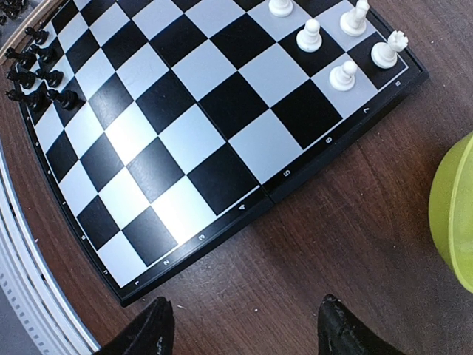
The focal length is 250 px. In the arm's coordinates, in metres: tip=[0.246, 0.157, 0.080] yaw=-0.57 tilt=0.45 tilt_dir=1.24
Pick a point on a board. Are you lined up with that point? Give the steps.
Board: at (204, 116)
Where the gripper would land: (256, 259)
Offset right in the image ≈ -0.029 m
Offset up in the image ≈ 0.092 m
Image right, in the arm's axes = (cos(yaw), sin(yaw)) = (cos(-0.57), sin(-0.57)) = (0.842, -0.540)
Image up, in the arm's axes = (-sin(yaw), cos(yaw)) = (0.540, 0.842)
Move = offset right · image right + offset up · image up = -0.029 · (0.842, -0.540) + 0.092 · (0.540, 0.842) = (0.025, 0.093) m
Target = tip + move = (0.246, 0.157) + (0.025, 0.093) = (0.271, 0.250) m
Distance to move = √(0.025² + 0.093²) = 0.096 m
Lined up (within 0.02 m)? 0.096 ≥ 0.02, so no
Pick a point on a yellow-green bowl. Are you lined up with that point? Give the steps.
Yellow-green bowl: at (451, 203)
Where the gripper would land: (256, 259)
Offset right in the image ≈ 0.106 m
Offset up in the image ≈ 0.038 m
Image right, in the arm's axes = (cos(yaw), sin(yaw)) = (cos(-0.57), sin(-0.57)) = (0.842, -0.540)
Image up, in the arm's axes = (-sin(yaw), cos(yaw)) = (0.540, 0.842)
Move = offset right · image right + offset up · image up = 0.106 · (0.842, -0.540) + 0.038 · (0.540, 0.842) = (0.110, -0.025) m
Target = tip + move = (0.246, 0.157) + (0.110, -0.025) = (0.356, 0.132) m
Distance to move = √(0.110² + (-0.025)²) = 0.113 m
Lined up (within 0.02 m)? 0.113 ≥ 0.02, so no
